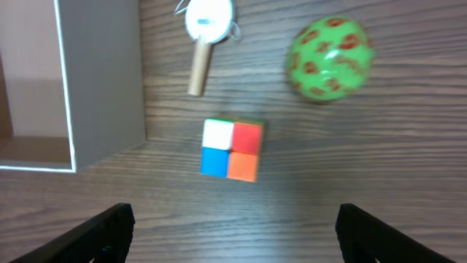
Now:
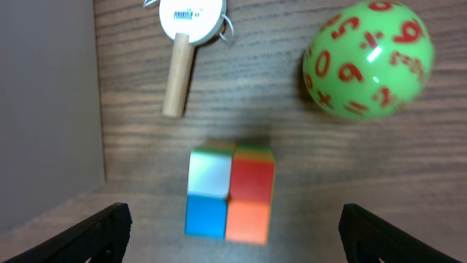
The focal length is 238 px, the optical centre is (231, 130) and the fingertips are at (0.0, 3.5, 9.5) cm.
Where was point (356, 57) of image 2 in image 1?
[315, 57]
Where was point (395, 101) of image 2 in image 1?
[342, 87]
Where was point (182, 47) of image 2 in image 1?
[203, 45]
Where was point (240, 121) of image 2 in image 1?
[243, 99]
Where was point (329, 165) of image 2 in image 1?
[307, 133]
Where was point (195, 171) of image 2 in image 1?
[207, 133]
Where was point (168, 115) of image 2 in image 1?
[191, 94]
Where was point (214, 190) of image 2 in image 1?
[220, 146]
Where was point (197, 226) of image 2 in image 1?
[208, 169]
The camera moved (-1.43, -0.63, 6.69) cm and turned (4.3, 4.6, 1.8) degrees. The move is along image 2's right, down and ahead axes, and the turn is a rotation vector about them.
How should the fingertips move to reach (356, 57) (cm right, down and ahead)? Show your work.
Same point in image 1: (315, 57)
Lens distortion: small
Corrected for the turn = (315, 57) rotated by (-4.3, -4.6, -1.8) degrees = (291, 75)
Disparity in x = 291 - 356 = -65 px
Pixels from centre = 291 - 231 = 60 px
Depth = (focal length · move right - pixels from centre · move ahead) / disparity = (238 · (-1.43) - 60 · 6.69) / (-65) = (-340.34 - 401.4) / (-65) = -741.74 / (-65) = 11.4 cm
Right of the camera = (x - centre x) · depth / focal length = (356 - 231) · 11.4 / 238 = 6.0 cm
Down from the camera = (y - centre y) · depth / focal length = (57 - 130) · 11.4 / 238 = -3.5 cm
From the fingertips = (right, down, depth) - fingertips = (6.0, -3.5, 11.4) - (0.0, 3.5, 9.5) = (6.0, -7.0, 1.9) cm
Is that point where the fingertips would close? no
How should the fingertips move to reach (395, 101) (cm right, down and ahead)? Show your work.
Same point in image 1: (342, 87)
Lens distortion: small
Corrected for the turn = (342, 87) rotated by (-4.3, -4.6, -1.8) degrees = (317, 103)
Disparity in x = 317 - 395 = -78 px
Pixels from centre = 317 - 231 = 86 px
Depth = (focal length · move right - pixels from centre · move ahead) / disparity = (238 · (-1.43) - 86 · 6.69) / (-78) = (-340.34 - 575.34) / (-78) = -915.68 / (-78) = 11.7 cm
Right of the camera ≈ 8.2 cm
Down from the camera ≈ -1.5 cm
From the fingertips = (right, down, depth) - fingertips = (8.2, -1.5, 11.7) - (0.0, 3.5, 9.5) = (8.2, -5.0, 2.2) cm
Is that point where the fingertips would close? no
